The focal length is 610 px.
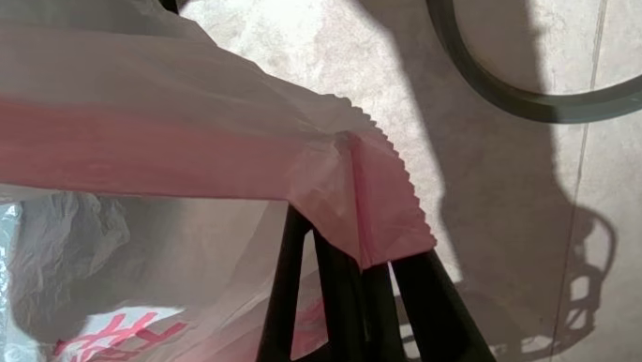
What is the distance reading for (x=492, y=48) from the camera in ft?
1.411

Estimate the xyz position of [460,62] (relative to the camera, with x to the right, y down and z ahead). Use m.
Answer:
(0.097, -0.084, 0.433)

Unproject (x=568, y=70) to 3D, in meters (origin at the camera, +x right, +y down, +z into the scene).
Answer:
(0.180, -0.081, 0.451)

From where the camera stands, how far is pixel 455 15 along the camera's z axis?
41.0 centimetres

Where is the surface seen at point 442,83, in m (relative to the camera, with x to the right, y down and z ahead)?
(0.087, -0.071, 0.445)

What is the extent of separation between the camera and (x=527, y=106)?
46.2 cm

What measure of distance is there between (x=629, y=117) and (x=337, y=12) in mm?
258

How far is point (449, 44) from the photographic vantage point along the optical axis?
1.385ft

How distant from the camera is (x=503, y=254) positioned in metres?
0.572

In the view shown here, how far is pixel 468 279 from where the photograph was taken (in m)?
0.589

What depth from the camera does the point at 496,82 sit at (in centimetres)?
44.6

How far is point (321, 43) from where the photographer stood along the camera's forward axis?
41.1 cm

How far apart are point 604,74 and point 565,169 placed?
89 millimetres

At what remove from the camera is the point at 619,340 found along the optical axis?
69.0cm

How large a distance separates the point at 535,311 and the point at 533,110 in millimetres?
263
